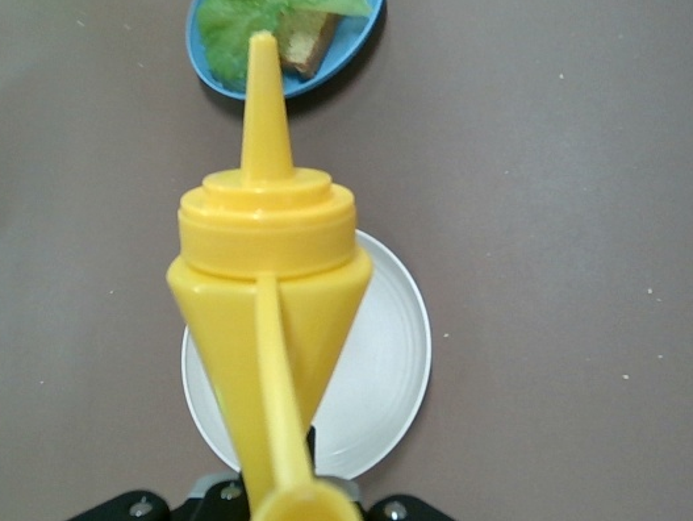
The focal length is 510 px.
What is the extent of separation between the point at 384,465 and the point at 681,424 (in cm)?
18.8

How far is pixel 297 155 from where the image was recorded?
440mm

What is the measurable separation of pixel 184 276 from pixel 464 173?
1.037ft

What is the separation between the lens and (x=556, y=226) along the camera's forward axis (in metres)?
0.365

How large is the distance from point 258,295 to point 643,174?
1.111 ft

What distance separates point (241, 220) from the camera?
4.22 inches

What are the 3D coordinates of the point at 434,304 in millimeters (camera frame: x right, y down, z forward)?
(64, 32, 376)

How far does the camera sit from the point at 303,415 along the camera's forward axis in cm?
12.2

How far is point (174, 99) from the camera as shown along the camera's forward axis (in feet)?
1.629

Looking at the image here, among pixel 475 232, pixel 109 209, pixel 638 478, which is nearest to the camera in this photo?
pixel 638 478

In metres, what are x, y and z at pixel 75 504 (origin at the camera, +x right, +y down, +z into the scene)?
(-0.236, 0.213, 0.424)

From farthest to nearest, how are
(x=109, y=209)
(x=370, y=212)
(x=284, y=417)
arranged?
(x=109, y=209)
(x=370, y=212)
(x=284, y=417)

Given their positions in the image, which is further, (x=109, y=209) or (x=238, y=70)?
(x=109, y=209)

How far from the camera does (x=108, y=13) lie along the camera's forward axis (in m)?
0.554

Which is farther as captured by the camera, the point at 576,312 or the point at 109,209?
the point at 109,209

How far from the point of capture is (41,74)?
56.5 centimetres

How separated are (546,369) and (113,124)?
18.18 inches

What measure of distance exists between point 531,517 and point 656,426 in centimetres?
9.6

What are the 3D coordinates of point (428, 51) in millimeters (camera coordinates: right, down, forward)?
(67, -173, 428)

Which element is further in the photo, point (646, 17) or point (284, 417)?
point (646, 17)

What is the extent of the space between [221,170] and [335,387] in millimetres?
222

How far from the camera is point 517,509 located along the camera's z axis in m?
0.329

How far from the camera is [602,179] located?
363 mm
